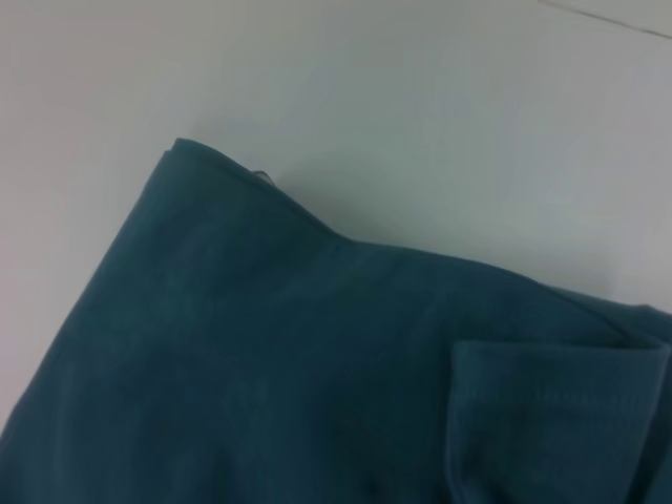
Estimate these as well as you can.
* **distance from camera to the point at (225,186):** 24.0 cm.
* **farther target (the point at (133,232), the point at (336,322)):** The point at (133,232).
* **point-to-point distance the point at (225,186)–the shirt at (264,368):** 7.7 cm.
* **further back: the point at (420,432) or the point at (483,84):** The point at (483,84).
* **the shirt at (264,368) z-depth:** 19.8 cm.
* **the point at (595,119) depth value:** 29.2 cm.
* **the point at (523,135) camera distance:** 29.5 cm.
